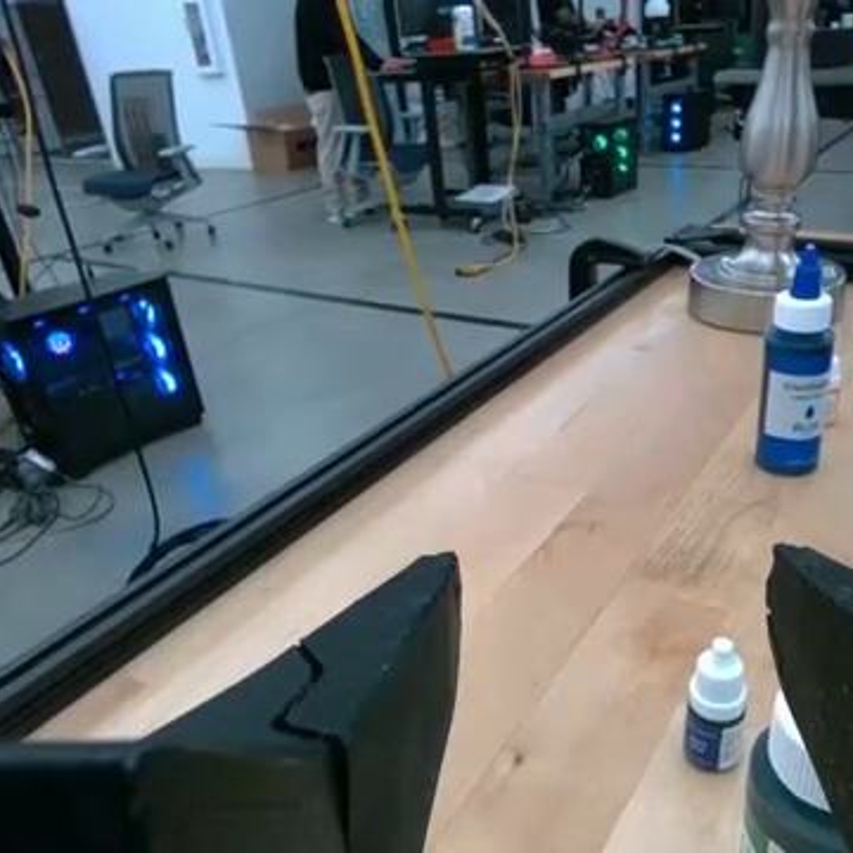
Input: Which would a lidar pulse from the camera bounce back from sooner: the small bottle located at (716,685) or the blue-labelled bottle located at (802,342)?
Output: the small bottle
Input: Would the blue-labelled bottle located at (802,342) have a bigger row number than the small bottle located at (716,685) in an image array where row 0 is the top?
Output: no
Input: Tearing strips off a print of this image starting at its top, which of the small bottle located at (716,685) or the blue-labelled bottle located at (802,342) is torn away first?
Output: the blue-labelled bottle
